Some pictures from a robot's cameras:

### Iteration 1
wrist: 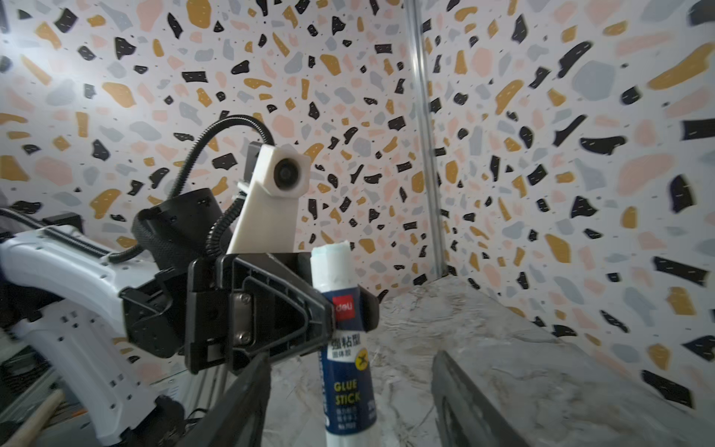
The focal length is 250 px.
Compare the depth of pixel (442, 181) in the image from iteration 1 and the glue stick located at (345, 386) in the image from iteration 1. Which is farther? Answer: pixel (442, 181) in the image from iteration 1
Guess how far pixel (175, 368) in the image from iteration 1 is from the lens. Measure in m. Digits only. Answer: 0.680

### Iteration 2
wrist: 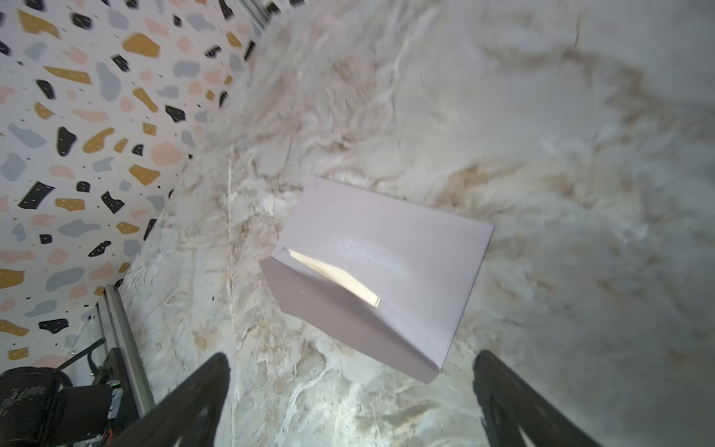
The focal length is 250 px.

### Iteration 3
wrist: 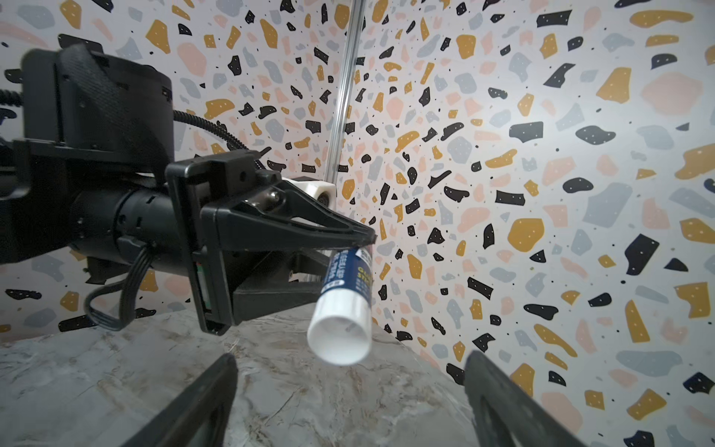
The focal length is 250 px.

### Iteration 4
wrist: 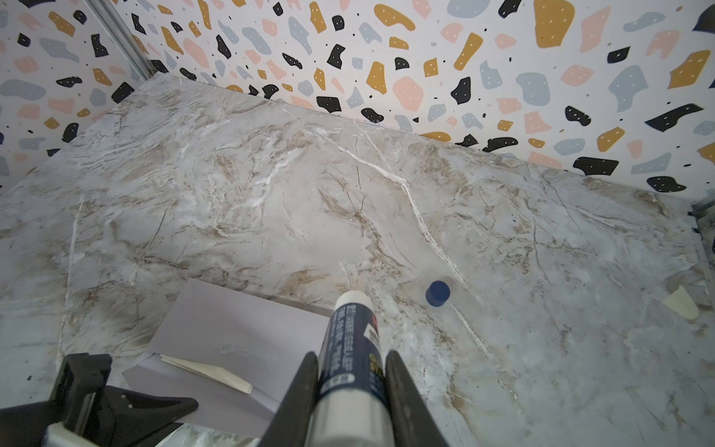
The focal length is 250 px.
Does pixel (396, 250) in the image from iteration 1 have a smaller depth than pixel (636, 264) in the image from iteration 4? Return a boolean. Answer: false
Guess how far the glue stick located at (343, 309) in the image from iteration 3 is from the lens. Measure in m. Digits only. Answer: 0.098
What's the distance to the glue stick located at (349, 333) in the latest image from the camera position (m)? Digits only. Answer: 0.094
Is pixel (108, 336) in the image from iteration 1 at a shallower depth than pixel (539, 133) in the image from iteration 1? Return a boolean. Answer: true
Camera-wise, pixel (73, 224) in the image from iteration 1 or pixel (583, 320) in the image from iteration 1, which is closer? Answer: pixel (73, 224) in the image from iteration 1
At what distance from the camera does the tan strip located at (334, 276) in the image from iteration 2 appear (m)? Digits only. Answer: 0.255
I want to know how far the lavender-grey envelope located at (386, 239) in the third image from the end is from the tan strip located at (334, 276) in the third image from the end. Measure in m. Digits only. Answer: 0.065
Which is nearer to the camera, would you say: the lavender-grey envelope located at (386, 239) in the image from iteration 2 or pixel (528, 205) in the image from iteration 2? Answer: pixel (528, 205) in the image from iteration 2
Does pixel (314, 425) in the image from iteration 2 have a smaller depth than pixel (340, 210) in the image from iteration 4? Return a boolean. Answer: true
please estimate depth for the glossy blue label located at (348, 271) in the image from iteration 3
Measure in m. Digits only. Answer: 0.119
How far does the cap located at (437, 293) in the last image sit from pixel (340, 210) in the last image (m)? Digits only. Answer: 0.188
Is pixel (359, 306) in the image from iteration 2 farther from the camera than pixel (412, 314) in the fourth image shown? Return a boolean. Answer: false
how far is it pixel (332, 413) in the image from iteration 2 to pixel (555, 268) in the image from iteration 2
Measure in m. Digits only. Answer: 0.197
